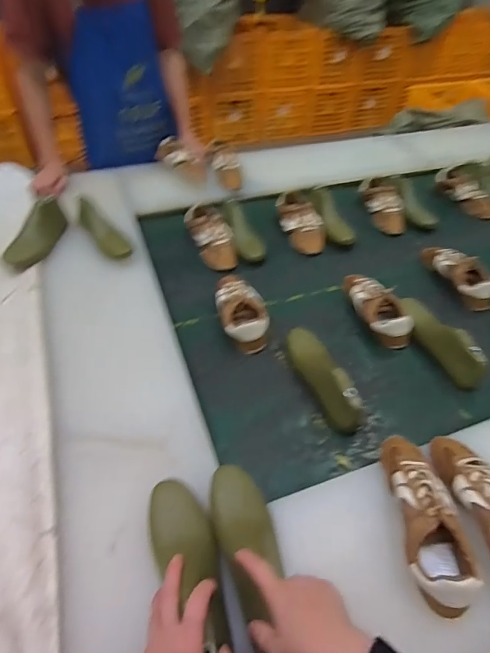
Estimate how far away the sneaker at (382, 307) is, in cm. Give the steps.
Edges: (349, 275), (407, 346)
True size across the view ~ 19.9 cm
Size in pixels = sqrt((407 - 349)**2 + (346 - 275)**2) = 92 px
Focal length ~ 390 px
Depth = focal length * true size / size in pixels = 390 * 19.9 / 92 = 84.4 cm
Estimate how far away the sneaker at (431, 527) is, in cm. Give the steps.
Edges: (396, 436), (458, 616)
True size across the view ~ 25.3 cm
Size in pixels = sqrt((458 - 396)**2 + (616 - 436)**2) = 190 px
Depth = focal length * true size / size in pixels = 390 * 25.3 / 190 = 51.9 cm
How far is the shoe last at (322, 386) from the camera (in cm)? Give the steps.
Edges: (291, 329), (357, 429)
True size across the view ~ 22.1 cm
Size in pixels = sqrt((357 - 291)**2 + (429 - 329)**2) = 120 px
Depth = focal length * true size / size in pixels = 390 * 22.1 / 120 = 71.8 cm
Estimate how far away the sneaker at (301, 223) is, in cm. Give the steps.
Edges: (283, 192), (320, 253)
True size across the view ~ 19.2 cm
Size in pixels = sqrt((320 - 283)**2 + (253 - 192)**2) = 71 px
Depth = focal length * true size / size in pixels = 390 * 19.2 / 71 = 105.5 cm
